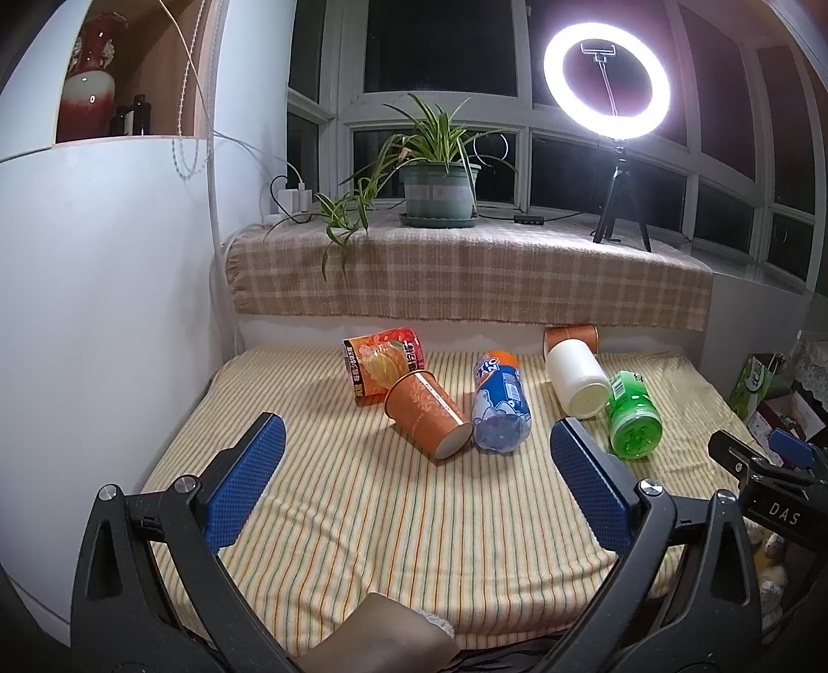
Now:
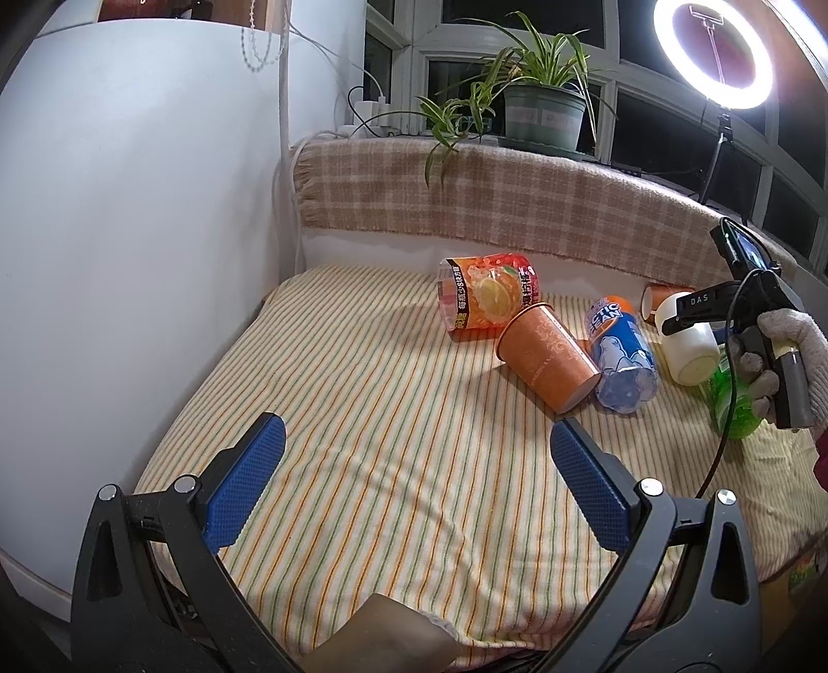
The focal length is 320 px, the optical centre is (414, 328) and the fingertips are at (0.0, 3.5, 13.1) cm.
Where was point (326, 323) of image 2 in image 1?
[258, 398]
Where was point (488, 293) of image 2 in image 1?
[377, 366]
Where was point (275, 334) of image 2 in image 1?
[220, 409]
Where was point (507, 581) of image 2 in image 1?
[389, 586]
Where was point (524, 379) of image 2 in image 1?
[409, 433]
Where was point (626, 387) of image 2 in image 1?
[497, 431]
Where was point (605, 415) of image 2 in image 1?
[487, 455]
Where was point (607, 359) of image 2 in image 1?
[477, 410]
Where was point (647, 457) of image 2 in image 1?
[527, 486]
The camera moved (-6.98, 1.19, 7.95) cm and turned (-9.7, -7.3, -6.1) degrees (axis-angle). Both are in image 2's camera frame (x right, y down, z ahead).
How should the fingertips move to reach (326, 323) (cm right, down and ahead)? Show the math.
Same point in image 1: (258, 398)
Lens distortion: too large to triangulate
Estimated depth ≈ 35.7 cm
Right of the camera ≈ -10.1 cm
Down from the camera ≈ -0.5 cm
Offset = (right, down, depth) − fingertips = (-10.1, -0.5, 35.7) − (0.0, 3.5, 13.1) = (-10.1, -4.0, 22.6) cm
Between the fingers? no
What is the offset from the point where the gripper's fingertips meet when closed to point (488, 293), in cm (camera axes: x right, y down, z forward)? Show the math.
Same point in image 1: (377, 366)
Lens distortion: small
Corrected for the turn = (377, 366) rotated by (9.7, 7.3, 6.1) degrees = (417, 310)
Parallax in x = 417 − 488 = -71 px
Pixels from centre = 417 − 414 = 3 px
Depth = (focal length × move right − pixels from centre × move ahead) ÷ parallax = (320 × (-6.98) − 3 × 7.95) ÷ (-71) = (-2233.6 − 23.85) ÷ (-71) = -2257.45 ÷ (-71) = 31.8 cm
Right of the camera ≈ 7.5 cm
Down from the camera ≈ -3.5 cm
Offset = (right, down, depth) − fingertips = (7.5, -3.5, 31.8) − (0.0, 3.5, 13.1) = (7.5, -7.0, 18.7) cm
Between the fingers? no
